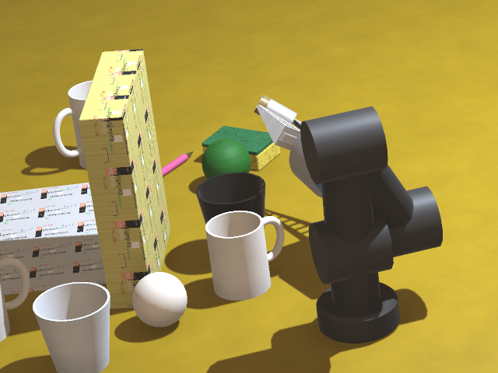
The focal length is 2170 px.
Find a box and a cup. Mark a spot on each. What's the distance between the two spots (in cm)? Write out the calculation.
Box: pixel (124, 173), depth ≈ 260.3 cm
Cup: pixel (75, 326), depth ≈ 250.7 cm
Difference in the image plane ≈ 18.5 cm
Depth difference = 260.3 − 250.7 = 9.6 cm
Distance = √(difference in the image plane² + depth difference²) = √(18.5² + 9.6²) = 20.8 cm
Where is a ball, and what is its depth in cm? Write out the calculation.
Pixel: (159, 299)
Edges: (132, 299), (187, 299)
Apparent size = 187 − 132 = 55 px
Real size ≈ 6.5 cm
Distance from the camera = focal length × real size / apparent size = 2170 × 6.5 / 55 = 256.5 cm
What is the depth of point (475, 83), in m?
3.162
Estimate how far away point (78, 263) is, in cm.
280.8
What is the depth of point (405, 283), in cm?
266.2
